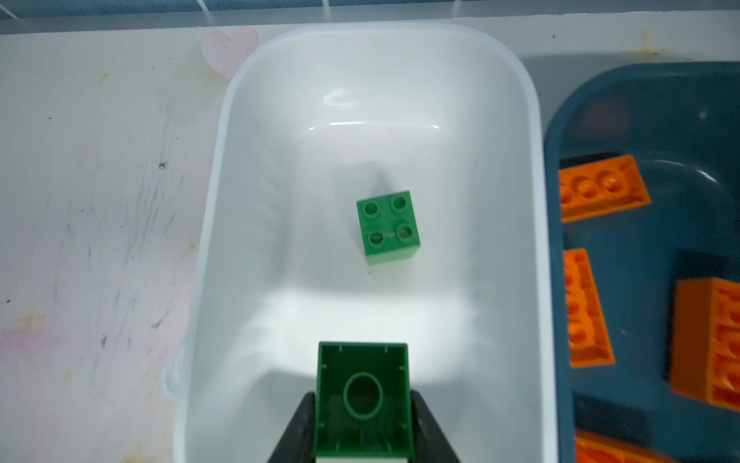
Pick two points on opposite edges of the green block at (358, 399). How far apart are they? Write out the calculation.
Actual size ≈ 3.0 cm
Opposite edges: (315, 399), (410, 400)
Size in pixels = √((410 − 315)² + (400 − 399)²) = 95 px
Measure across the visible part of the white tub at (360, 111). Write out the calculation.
Actual size ≈ 16.4 cm
Opposite edges: (201, 242), (547, 242)
Size in pixels = 547 − 201 = 346 px
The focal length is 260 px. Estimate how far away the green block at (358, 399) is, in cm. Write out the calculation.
Distance from the camera = focal length × actual size ÷ size in pixels = 260 × 3.0 ÷ 95 = 8.2 cm
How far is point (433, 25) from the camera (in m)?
0.14
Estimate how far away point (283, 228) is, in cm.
19.6
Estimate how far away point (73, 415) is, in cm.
19.1
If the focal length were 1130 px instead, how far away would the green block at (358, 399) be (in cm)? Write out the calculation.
Distance from the camera = focal length × actual size ÷ size in pixels = 1130 × 3.0 ÷ 95 = 35.7 cm
